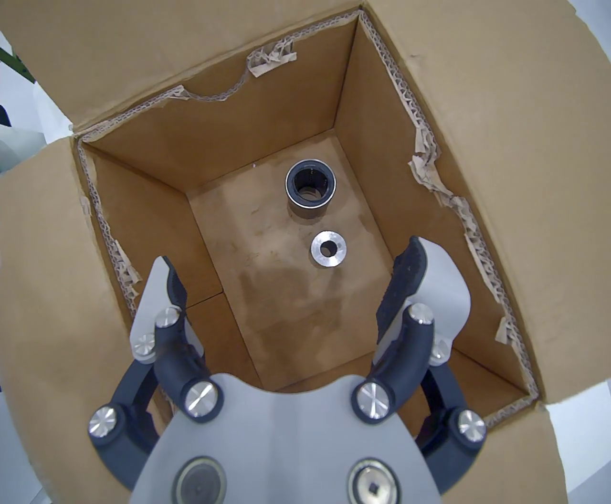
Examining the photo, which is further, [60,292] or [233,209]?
[233,209]

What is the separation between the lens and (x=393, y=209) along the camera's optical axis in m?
0.23

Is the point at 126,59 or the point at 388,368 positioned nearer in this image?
the point at 388,368

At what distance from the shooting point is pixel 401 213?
0.714 feet

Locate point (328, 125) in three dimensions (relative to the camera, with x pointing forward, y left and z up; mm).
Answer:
(286, -38, 150)

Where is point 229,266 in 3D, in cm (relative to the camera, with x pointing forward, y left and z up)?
(29.4, 8.9, -3.0)

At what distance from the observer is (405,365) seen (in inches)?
2.64

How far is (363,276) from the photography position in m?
0.29

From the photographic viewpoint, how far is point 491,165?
0.13 metres

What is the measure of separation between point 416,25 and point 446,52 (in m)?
0.03

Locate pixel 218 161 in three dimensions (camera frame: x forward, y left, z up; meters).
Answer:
(0.260, 0.093, 0.094)

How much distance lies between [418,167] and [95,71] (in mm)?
223

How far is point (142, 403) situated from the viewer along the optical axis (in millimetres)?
73

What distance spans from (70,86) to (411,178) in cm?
24.7

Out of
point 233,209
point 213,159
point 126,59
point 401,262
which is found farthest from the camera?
point 233,209

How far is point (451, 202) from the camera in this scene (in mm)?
146

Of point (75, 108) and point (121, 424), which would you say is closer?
point (121, 424)

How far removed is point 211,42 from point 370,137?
0.15 meters

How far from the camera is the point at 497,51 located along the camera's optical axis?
0.13 metres

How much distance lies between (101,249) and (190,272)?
9.3cm

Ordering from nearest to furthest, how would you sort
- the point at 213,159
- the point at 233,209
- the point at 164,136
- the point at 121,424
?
the point at 121,424
the point at 164,136
the point at 213,159
the point at 233,209

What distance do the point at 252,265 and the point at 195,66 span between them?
209 millimetres

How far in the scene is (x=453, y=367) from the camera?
19.6 cm
